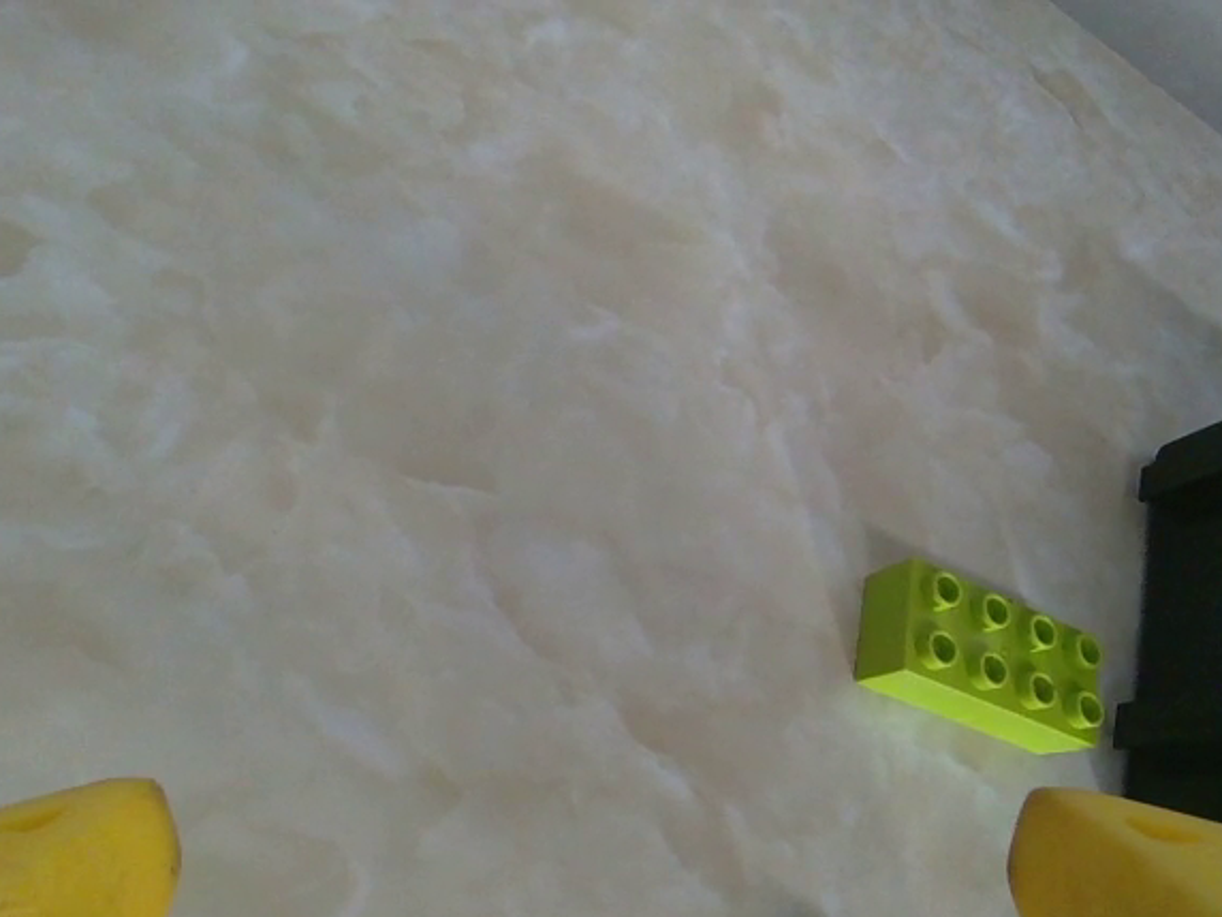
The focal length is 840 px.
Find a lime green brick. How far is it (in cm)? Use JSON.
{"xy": [958, 650], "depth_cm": 20.6}
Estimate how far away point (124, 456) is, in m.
0.17
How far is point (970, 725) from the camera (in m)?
0.23
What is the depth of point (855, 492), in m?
0.24
